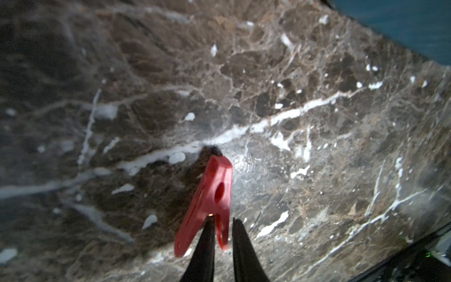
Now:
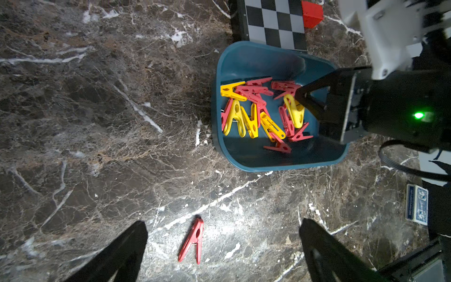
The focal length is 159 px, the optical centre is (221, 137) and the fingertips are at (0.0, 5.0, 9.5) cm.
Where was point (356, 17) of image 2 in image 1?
out of view
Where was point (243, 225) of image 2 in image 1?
[303, 181]
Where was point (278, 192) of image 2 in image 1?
[372, 130]
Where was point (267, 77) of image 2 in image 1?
out of view
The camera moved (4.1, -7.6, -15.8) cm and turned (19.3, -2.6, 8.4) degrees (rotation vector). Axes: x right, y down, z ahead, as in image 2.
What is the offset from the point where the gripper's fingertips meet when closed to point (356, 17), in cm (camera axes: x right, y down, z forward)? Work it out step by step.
Same point in image 1: out of view, so can't triangulate
Depth ≈ 14.8 cm
Right of the camera ≈ 12.7 cm
Down from the camera ≈ -10.5 cm
From the fingertips = (right, down, depth) − fingertips = (12.7, -10.5, 14.8) − (0.0, 5.0, 9.5) = (12.7, -15.5, 5.3) cm
Between the fingers? no
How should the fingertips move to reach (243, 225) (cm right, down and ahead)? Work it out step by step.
Same point in image 1: (303, 181)
Lens distortion: small
With the camera's turn undone = (303, 181) rotated by (-19.3, 2.6, -8.4) degrees = (338, 233)
Disparity in x = 338 − 243 = 95 px
Pixels from centre = 338 − 221 = 117 px
Depth = (focal length × move right − pixels from centre × move ahead) ÷ disparity = (159 × 4.1 − 117 × (-15.8)) ÷ 95 = (651.9 − (-1848.6)) ÷ 95 = 2500.5 ÷ 95 = 26.3 cm
Right of the camera ≈ 3.7 cm
Down from the camera ≈ 13.7 cm
From the fingertips = (right, down, depth) − fingertips = (3.7, 13.7, 26.3) − (0.0, 5.0, 9.5) = (3.7, 8.7, 16.8) cm
Between the fingers? no
